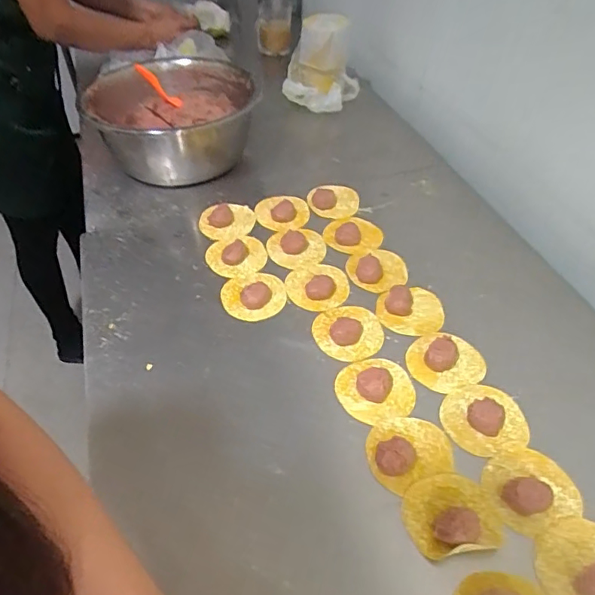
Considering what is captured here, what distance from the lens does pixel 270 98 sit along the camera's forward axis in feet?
3.624

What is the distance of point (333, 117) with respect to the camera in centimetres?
95.8

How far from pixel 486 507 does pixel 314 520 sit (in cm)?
15.6

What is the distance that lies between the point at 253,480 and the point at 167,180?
0.520 m

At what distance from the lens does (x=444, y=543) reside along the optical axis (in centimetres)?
42.9

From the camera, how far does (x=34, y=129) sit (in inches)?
44.11

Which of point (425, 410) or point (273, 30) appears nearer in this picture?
point (425, 410)

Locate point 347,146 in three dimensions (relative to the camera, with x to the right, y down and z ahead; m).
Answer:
(0.086, -0.260, 0.879)

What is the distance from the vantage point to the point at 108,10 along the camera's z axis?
3.903ft

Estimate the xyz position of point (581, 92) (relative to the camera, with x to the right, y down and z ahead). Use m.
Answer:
(0.426, -0.308, 0.775)

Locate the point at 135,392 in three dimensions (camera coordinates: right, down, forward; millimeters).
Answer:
(-178, 105, 554)

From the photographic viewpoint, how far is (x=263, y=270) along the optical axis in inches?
27.20

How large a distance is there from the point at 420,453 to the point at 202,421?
22.2 centimetres

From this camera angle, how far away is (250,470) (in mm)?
488

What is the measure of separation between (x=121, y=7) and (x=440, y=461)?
1.214 metres

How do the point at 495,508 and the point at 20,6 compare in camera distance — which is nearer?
the point at 495,508

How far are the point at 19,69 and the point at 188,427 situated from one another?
0.941 metres

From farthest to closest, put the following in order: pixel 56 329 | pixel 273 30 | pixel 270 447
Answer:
pixel 56 329 > pixel 273 30 > pixel 270 447

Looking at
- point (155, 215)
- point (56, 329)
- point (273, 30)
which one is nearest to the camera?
point (155, 215)

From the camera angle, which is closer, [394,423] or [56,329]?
[394,423]

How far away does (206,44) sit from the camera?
107.1 centimetres

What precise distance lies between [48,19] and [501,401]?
1.075 meters

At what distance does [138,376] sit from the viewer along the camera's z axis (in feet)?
1.862
